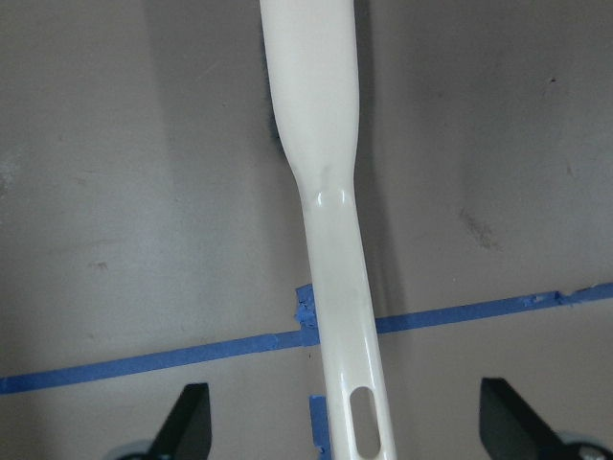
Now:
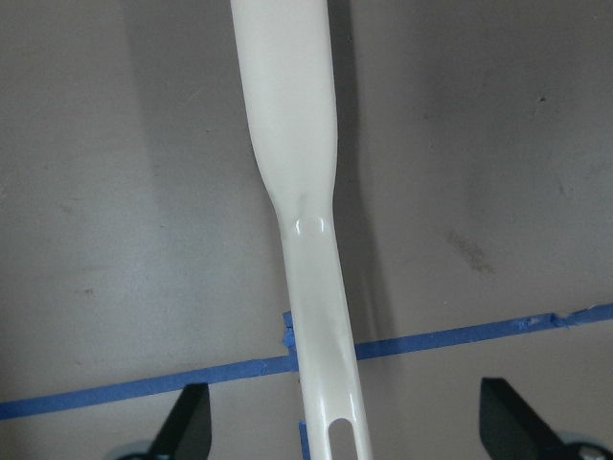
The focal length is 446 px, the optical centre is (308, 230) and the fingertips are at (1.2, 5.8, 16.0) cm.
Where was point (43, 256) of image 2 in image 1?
[56, 229]
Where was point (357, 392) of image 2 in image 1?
[378, 361]
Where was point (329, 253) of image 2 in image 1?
[350, 225]
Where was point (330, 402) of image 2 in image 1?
[352, 370]
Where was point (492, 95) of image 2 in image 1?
[505, 74]
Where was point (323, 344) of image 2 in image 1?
[344, 314]
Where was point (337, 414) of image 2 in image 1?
[358, 382]
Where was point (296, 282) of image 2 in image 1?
[318, 253]
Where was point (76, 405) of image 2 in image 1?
[88, 379]
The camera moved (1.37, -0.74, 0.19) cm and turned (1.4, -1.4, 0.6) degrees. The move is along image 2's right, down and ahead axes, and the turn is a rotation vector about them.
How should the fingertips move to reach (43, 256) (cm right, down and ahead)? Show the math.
Same point in image 1: (56, 229)
Lens distortion: small
Without the rotation = (56, 229) rotated by (-1.4, 1.4, -0.6) degrees = (70, 242)
Disparity in x = 70 - 43 = 27 px
Pixels from centre = 70 - 308 = -238 px
Depth = (focal length × move right - pixels from centre × move ahead) / disparity = (446 × 1.37 - (-238) × 0.19) / 27 = (611.02 - (-45.22)) / 27 = 656.24 / 27 = 24.3 cm
Right of the camera = (x - centre x) × depth / focal length = (43 - 308) × 24.3 / 446 = -14.4 cm
Down from the camera = (y - centre y) × depth / focal length = (256 - 230) × 24.3 / 446 = 1.4 cm
From the fingertips = (right, down, depth) - fingertips = (-14.4, 1.4, 24.3) - (1.2, 5.8, 16.0) = (-15.6, -4.4, 8.3) cm
Is that point where the fingertips would close? no
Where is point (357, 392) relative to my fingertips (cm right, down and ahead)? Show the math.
Same point in image 1: (378, 361)
Lens distortion: small
Without the rotation = (378, 361) rotated by (-1.4, 1.4, -0.6) degrees = (391, 373)
Disparity in x = 391 - 357 = 34 px
Pixels from centre = 391 - 308 = 83 px
Depth = (focal length × move right - pixels from centre × move ahead) / disparity = (446 × 1.37 - 83 × 0.19) / 34 = (611.02 - 15.77) / 34 = 595.25 / 34 = 17.5 cm
Right of the camera = (x - centre x) × depth / focal length = (357 - 308) × 17.5 / 446 = 1.9 cm
Down from the camera = (y - centre y) × depth / focal length = (392 - 230) × 17.5 / 446 = 6.4 cm
From the fingertips = (right, down, depth) - fingertips = (1.9, 6.4, 17.5) - (1.2, 5.8, 16.0) = (0.7, 0.6, 1.5) cm
Is that point where the fingertips would close? maybe
